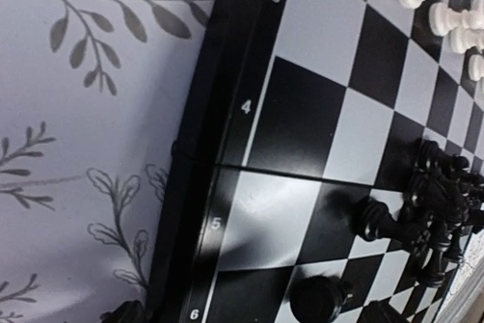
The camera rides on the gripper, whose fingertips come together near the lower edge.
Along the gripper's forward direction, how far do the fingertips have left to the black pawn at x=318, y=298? 0.017 m.
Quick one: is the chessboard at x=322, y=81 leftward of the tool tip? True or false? False.
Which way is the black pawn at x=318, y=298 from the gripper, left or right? Right.
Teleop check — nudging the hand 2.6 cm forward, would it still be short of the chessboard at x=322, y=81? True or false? True.
